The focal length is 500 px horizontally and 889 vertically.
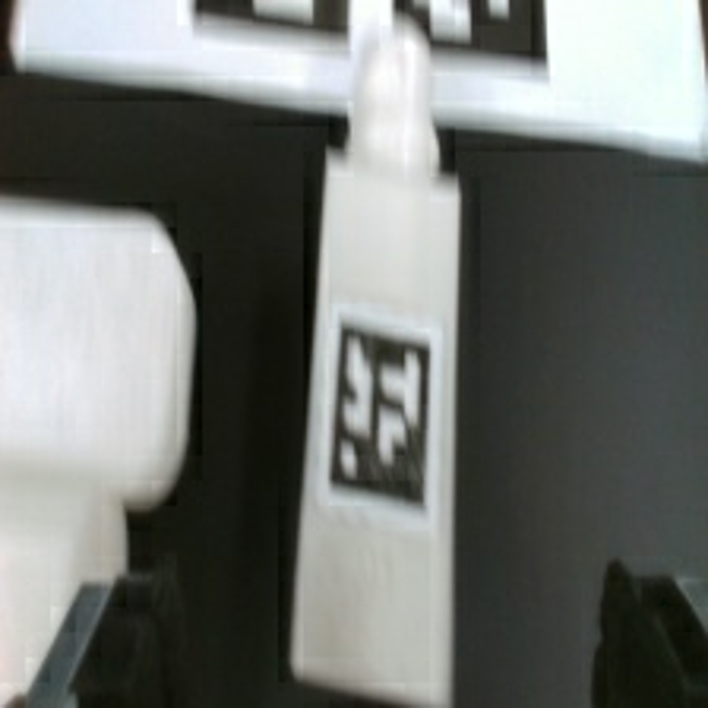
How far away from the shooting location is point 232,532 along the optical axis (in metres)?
0.127

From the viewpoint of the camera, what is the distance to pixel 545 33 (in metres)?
0.159

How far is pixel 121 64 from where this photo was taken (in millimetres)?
152

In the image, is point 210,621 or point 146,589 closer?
point 146,589

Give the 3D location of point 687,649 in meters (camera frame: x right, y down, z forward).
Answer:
(0.046, 0.024, 0.070)

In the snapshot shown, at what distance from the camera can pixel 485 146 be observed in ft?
0.494

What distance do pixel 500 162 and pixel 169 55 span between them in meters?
0.102

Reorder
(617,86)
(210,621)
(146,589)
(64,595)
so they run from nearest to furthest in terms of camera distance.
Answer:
(146,589)
(64,595)
(210,621)
(617,86)

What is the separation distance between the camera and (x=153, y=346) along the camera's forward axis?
4.52 inches

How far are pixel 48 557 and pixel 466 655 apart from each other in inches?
3.63

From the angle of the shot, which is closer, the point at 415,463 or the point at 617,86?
the point at 415,463

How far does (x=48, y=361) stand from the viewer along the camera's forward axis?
113 millimetres

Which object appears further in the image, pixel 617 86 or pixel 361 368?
pixel 617 86

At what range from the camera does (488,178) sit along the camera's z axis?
149 mm

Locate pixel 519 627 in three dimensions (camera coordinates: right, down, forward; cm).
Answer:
(4.0, 3.9, 12.5)

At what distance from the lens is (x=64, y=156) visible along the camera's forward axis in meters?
0.146

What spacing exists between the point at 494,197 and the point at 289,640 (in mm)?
90

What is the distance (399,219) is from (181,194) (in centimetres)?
6.9

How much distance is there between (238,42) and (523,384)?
0.103 meters

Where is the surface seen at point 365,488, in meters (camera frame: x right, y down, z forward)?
(0.001, 0.016, 0.101)

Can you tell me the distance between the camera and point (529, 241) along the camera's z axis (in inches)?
5.71

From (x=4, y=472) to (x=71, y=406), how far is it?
0.015 m

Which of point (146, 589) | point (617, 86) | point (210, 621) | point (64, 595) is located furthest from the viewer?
point (617, 86)
